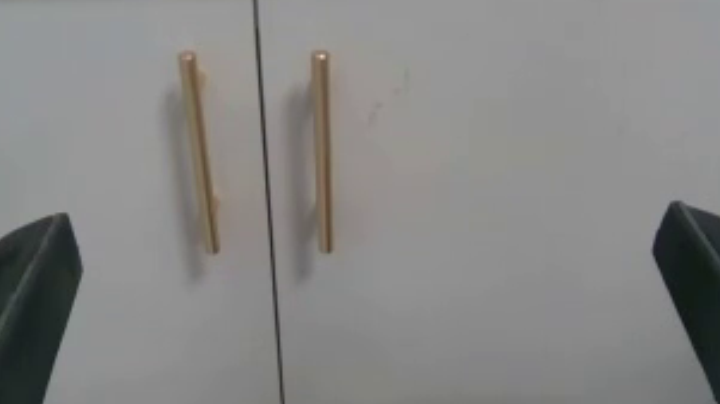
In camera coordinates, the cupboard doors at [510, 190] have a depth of 0.55 meters.
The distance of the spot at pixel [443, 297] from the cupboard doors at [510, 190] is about 0.10 meters.
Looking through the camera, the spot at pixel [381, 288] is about 0.59 meters away.
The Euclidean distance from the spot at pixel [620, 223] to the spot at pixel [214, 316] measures 0.31 meters.
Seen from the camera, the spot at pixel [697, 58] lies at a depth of 0.51 meters.
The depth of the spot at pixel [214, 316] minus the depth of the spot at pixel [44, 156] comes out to 0.09 meters.
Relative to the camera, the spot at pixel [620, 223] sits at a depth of 0.58 meters.
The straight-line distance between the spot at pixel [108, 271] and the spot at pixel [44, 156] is 0.10 meters.
